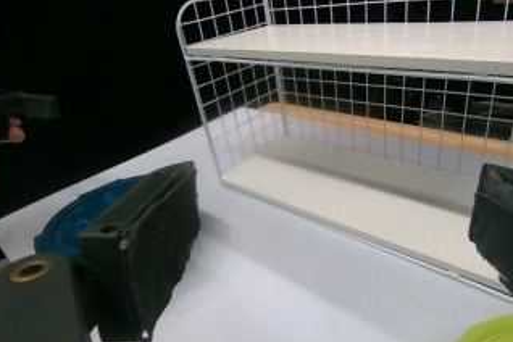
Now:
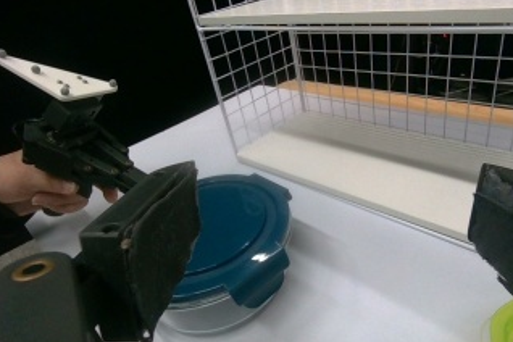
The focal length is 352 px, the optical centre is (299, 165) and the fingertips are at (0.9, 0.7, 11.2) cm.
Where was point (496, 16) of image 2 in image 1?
[462, 66]
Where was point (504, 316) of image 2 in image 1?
[469, 341]
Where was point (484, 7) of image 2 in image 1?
[451, 57]
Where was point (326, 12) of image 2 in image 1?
[309, 51]
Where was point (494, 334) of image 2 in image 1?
out of view
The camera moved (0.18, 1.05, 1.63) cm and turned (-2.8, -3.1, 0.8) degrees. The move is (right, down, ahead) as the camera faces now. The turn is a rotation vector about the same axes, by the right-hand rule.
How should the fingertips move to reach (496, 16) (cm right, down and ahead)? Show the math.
Same point in image 1: (462, 66)
Lens distortion: small
With the camera's turn undone = (462, 66) rotated by (2.8, 3.1, -0.8) degrees = (487, 42)
Disparity in y = 42 - 16 = 26 px
Pixels from centre = 42 - 165 = -123 px
Depth = (focal length * move down - pixels from centre * move ahead) / disparity = (352 * 1.05 - (-123) * 1.63) / 26 = (369.6 - (-200.49)) / 26 = 570.09 / 26 = 21.9 cm
Right of the camera ≈ 12.4 cm
Down from the camera ≈ -9.4 cm
Offset = (right, down, depth) - fingertips = (12.4, -9.4, 21.9) - (0.9, 0.7, 11.2) = (11.5, -10.1, 10.7) cm
Between the fingers? no
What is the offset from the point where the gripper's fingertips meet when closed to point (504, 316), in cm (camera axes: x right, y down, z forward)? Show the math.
Same point in image 1: (469, 341)
Lens distortion: small
With the camera's turn undone = (469, 341) rotated by (2.8, 3.1, -0.8) degrees = (491, 322)
Disparity in x = 491 - 504 = -13 px
Pixels from centre = 491 - 299 = 192 px
Depth = (focal length * move right - pixels from centre * move ahead) / disparity = (352 * 0.18 - 192 * 1.63) / (-13) = (63.36 - 312.96) / (-13) = -249.6 / (-13) = 19.2 cm
Right of the camera = (x - centre x) * depth / focal length = (504 - 299) * 19.2 / 352 = 11.2 cm
Down from the camera = (y - centre y) * depth / focal length = (316 - 165) * 19.2 / 352 = 8.2 cm
Offset = (right, down, depth) - fingertips = (11.2, 8.2, 19.2) - (0.9, 0.7, 11.2) = (10.3, 7.5, 8.0) cm
Between the fingers? no
